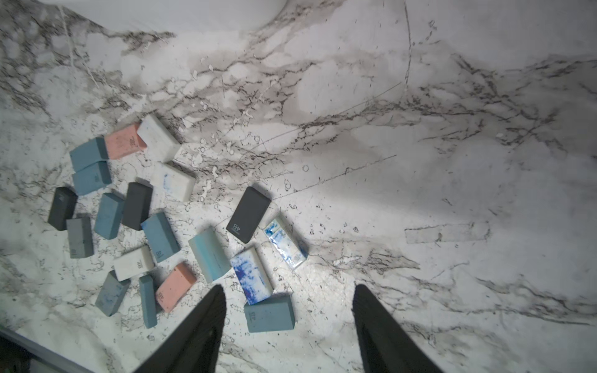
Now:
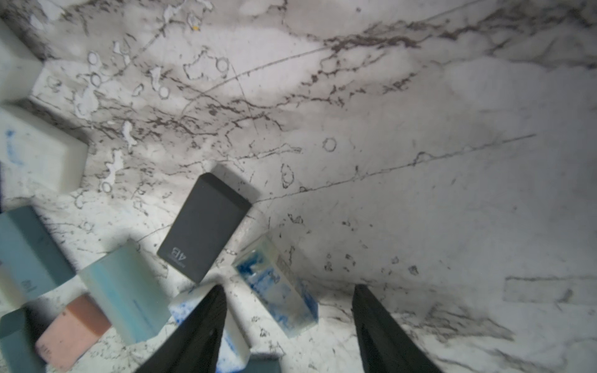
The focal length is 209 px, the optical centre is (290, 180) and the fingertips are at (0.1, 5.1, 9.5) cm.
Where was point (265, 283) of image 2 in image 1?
[278, 238]
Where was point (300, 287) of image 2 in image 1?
[298, 243]
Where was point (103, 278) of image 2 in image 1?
[199, 243]
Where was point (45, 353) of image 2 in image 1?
[160, 298]
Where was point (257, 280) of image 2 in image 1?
[274, 237]
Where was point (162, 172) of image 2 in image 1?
[229, 189]
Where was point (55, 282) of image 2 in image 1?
[173, 252]
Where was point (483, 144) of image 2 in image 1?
[374, 161]
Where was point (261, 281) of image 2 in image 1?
[276, 237]
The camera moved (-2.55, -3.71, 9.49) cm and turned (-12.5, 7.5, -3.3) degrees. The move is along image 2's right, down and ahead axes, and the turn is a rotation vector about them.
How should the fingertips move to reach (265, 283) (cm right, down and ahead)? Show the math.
In image 1: (278, 238)
Lens distortion: small
Corrected for the turn = (278, 238) rotated by (12.5, -7.5, 3.3) degrees = (249, 190)
Shift in y = 190 - 283 = -93 px
Pixels from centre = 190 - 180 = 10 px
Depth = (focal length × move down - pixels from centre × move ahead) / shift = (209 × (-3.71) - 10 × 9.49) / (-93) = (-775.39 - 94.9) / (-93) = -870.29 / (-93) = 9.4 cm
Right of the camera ≈ -1.1 cm
Down from the camera ≈ 4.3 cm
From the fingertips = (right, down, depth) - fingertips = (-1.1, 4.3, 9.4) - (0.1, 5.1, 9.5) = (-1.2, -0.8, -0.1) cm
Is that point where the fingertips would close? yes
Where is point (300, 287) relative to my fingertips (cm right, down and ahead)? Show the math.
In image 1: (298, 243)
Lens distortion: small
Corrected for the turn = (298, 243) rotated by (12.5, -7.5, 3.3) degrees = (268, 195)
Shift in y = 195 - 287 = -92 px
Pixels from centre = 195 - 180 = 15 px
Depth = (focal length × move down - pixels from centre × move ahead) / shift = (209 × (-3.71) - 15 × 9.49) / (-92) = (-775.39 - 142.35) / (-92) = -917.74 / (-92) = 10.0 cm
Right of the camera ≈ 0.5 cm
Down from the camera ≈ 4.7 cm
From the fingertips = (right, down, depth) - fingertips = (0.5, 4.7, 10.0) - (0.1, 5.1, 9.5) = (0.4, -0.4, 0.5) cm
Is that point where the fingertips would close? maybe
